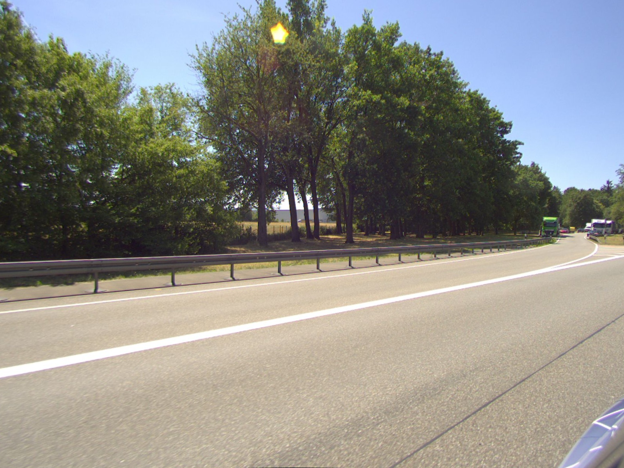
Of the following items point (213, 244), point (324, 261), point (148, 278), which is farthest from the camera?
point (213, 244)

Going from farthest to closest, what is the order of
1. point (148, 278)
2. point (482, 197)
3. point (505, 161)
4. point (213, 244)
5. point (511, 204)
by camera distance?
point (511, 204) > point (505, 161) > point (482, 197) > point (213, 244) > point (148, 278)

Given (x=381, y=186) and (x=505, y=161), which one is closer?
(x=381, y=186)

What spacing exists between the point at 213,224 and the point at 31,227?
10437 mm

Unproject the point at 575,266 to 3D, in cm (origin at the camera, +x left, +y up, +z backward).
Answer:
(-1046, -126, -1590)

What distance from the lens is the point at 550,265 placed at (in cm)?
1673

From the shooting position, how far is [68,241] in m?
14.8

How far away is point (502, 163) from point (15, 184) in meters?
63.8

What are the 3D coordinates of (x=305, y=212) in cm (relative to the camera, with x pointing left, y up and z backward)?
(83, 248, -4693)

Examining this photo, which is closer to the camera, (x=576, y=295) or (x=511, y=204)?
(x=576, y=295)

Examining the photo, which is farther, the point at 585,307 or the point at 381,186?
the point at 381,186

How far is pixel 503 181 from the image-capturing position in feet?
205

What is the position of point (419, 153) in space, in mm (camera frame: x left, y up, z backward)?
(-11328, 8120, -41298)

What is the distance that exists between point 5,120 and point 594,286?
17612 millimetres

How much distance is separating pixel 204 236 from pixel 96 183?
334 inches

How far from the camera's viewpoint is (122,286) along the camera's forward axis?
385 inches

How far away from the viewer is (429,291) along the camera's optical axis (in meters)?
9.75

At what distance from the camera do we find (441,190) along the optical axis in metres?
45.8

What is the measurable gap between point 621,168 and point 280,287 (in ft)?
306

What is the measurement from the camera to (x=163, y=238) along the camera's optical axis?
18962 mm

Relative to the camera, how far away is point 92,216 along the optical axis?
47.4 feet

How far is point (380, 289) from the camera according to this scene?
9800 mm

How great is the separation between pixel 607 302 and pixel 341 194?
156 ft
